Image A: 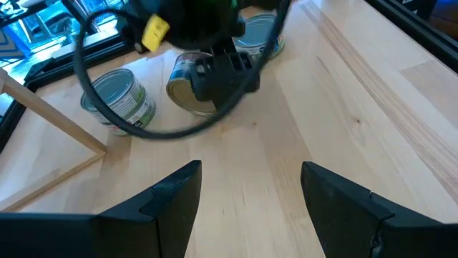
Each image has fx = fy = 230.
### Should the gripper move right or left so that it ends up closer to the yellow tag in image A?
left

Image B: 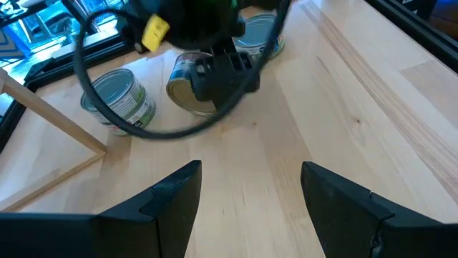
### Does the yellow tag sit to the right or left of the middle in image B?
left

